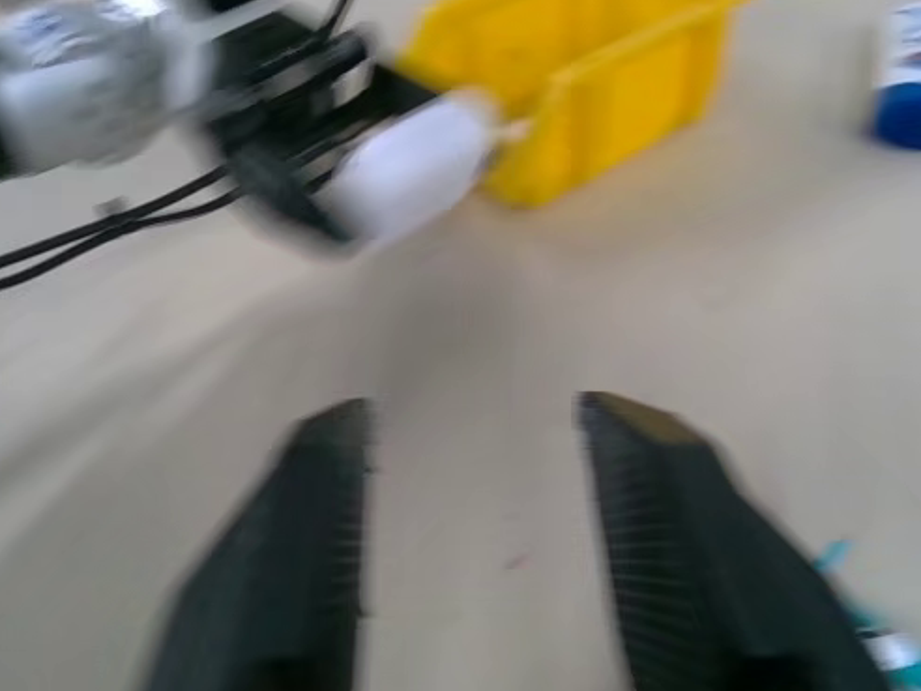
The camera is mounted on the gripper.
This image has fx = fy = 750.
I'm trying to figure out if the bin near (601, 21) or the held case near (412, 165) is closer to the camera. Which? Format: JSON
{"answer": "held case"}

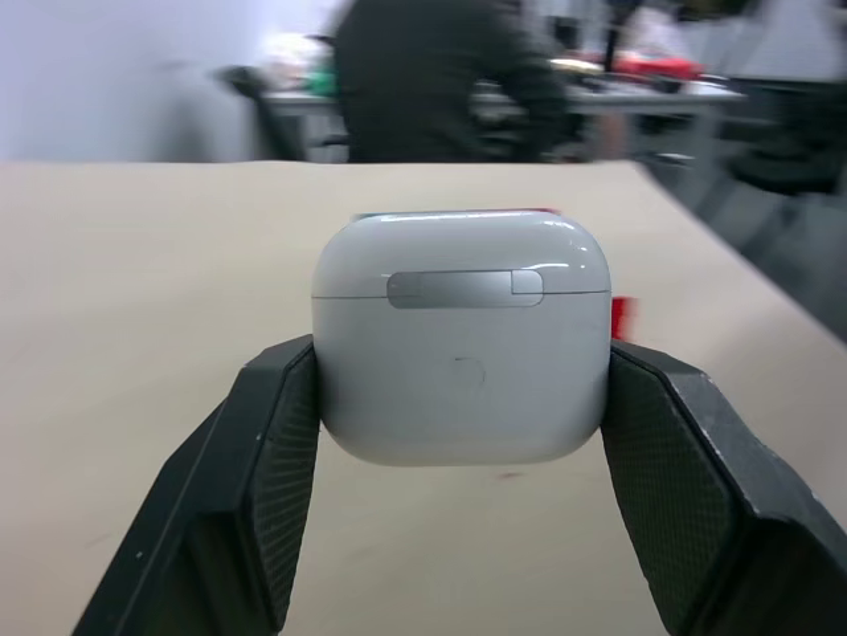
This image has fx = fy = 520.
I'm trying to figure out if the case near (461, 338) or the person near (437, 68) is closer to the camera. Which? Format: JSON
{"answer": "case"}

